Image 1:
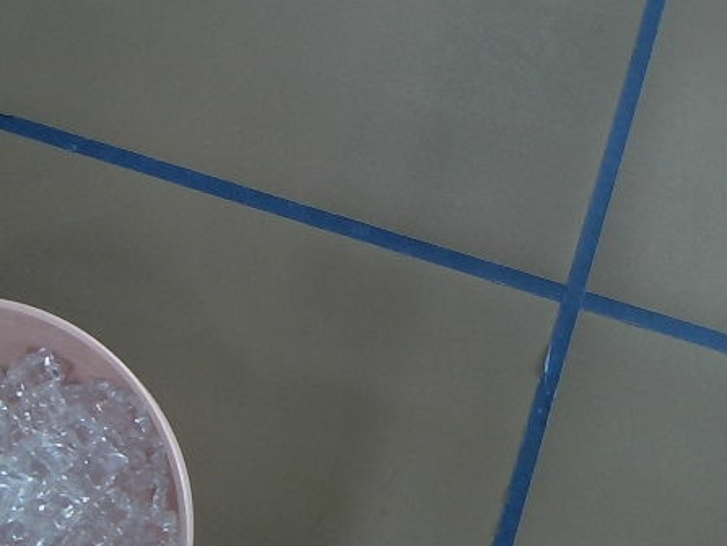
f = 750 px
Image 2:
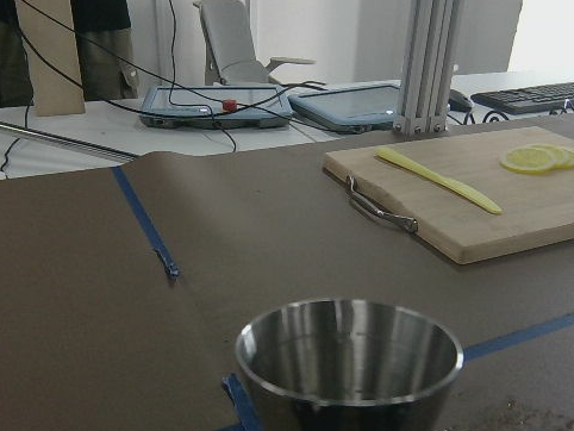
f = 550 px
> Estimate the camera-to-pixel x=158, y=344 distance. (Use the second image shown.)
~34.3 centimeters
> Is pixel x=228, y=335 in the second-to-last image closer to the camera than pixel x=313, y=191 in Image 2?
Yes
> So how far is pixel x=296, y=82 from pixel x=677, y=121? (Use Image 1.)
~21.6 centimeters
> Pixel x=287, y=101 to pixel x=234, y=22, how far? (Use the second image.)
~117.9 centimeters
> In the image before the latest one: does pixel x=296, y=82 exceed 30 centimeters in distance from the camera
Yes
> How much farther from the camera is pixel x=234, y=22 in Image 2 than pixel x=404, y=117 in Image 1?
177.7 centimeters
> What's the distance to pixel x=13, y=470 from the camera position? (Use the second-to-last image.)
~34.4 centimeters
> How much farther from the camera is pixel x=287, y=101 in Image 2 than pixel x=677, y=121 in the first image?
74.3 centimeters
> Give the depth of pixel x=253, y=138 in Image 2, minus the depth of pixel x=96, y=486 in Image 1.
68.5 centimeters
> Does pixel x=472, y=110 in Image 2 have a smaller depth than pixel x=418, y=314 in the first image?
No
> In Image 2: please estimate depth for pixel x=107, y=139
~100.6 centimeters
